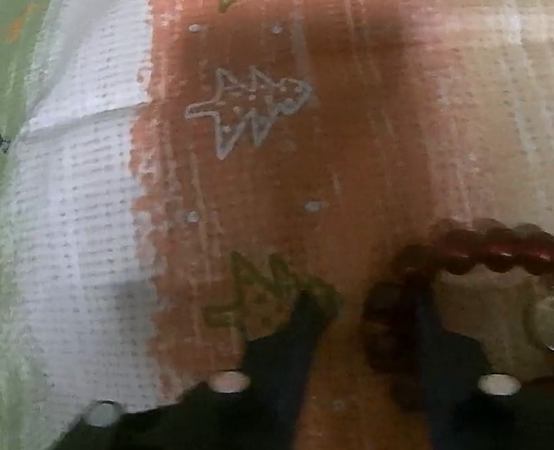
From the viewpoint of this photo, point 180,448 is 6.8 centimeters away.
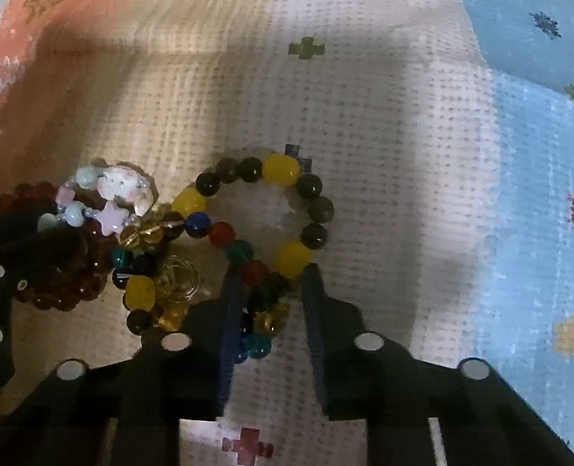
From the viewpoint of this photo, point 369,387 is 7.3 centimeters away.
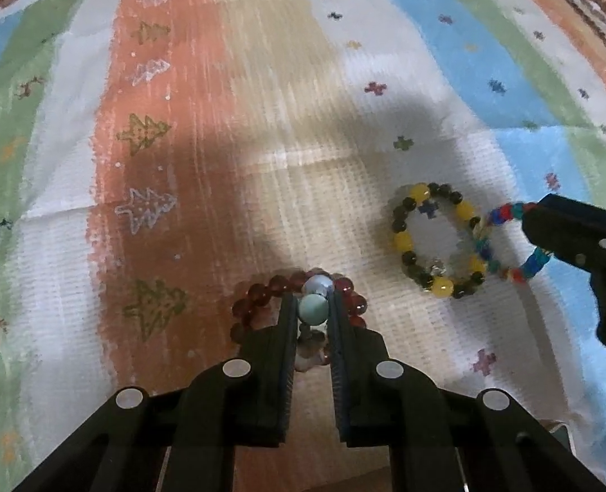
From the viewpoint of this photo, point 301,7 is 29.9 centimeters away.
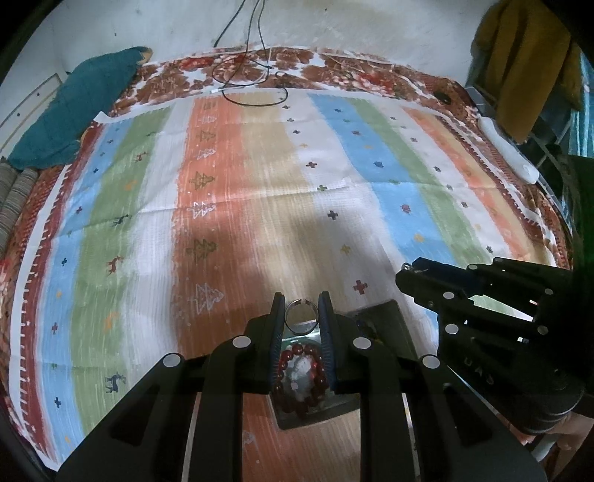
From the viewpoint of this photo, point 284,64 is 63.3 centimeters away.
